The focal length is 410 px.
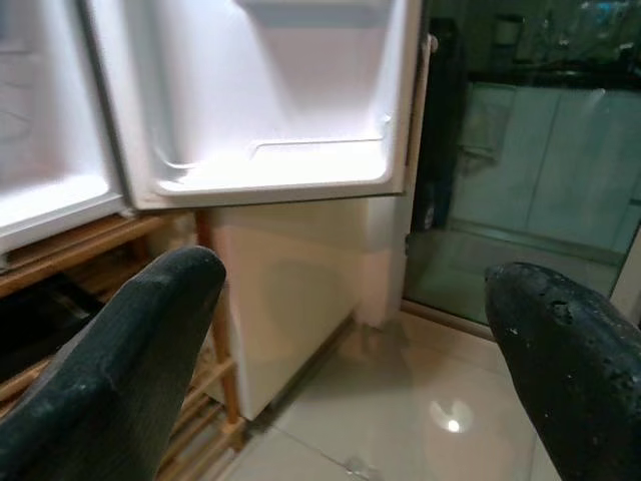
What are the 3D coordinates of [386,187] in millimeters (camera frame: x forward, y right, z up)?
(568, 91, 67)

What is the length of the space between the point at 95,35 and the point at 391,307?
1.030 meters

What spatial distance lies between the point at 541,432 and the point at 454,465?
974 millimetres

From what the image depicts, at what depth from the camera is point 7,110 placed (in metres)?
0.585

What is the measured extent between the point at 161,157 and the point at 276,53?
0.642 feet

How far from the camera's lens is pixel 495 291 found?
0.309 ft

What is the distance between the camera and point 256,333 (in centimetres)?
82.6

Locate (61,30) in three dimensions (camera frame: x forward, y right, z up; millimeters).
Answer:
(531, -343, 271)

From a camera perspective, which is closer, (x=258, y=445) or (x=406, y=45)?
(x=406, y=45)

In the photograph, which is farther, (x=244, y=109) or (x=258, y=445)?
(x=258, y=445)

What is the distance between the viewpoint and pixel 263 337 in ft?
2.783

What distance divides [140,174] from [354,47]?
0.316 m

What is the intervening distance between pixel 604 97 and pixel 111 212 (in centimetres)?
113.5

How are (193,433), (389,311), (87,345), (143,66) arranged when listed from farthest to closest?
(389,311) > (193,433) > (143,66) > (87,345)

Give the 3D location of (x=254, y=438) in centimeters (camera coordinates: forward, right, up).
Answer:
(93.1, -15.4, -46.9)

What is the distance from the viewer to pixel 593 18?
3.155ft

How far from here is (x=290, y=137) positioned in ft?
1.805

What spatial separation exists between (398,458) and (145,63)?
0.910 m

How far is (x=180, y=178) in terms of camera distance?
1.734 ft

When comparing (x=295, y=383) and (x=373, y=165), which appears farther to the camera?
(x=295, y=383)

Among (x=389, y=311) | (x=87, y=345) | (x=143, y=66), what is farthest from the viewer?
(x=389, y=311)

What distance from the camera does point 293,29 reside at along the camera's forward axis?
0.493 metres

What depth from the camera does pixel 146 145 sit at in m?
0.501
